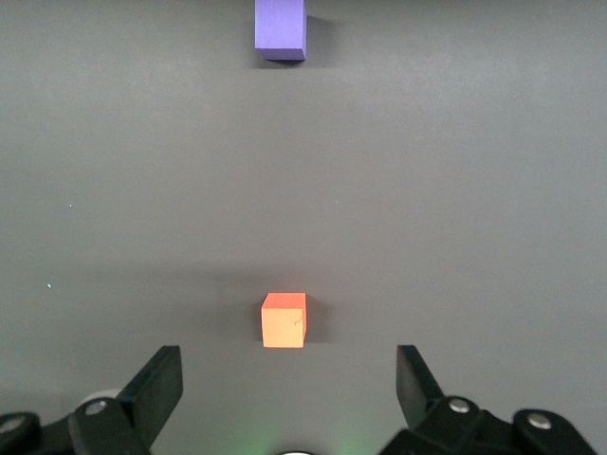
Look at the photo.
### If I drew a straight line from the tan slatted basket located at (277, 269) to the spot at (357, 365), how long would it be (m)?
can't see any tan slatted basket

### How far is the purple block from where the picture was taken (m)?
~0.459 m

### Find the distance between the orange block and the camera. (Unit: m)
~0.538 m

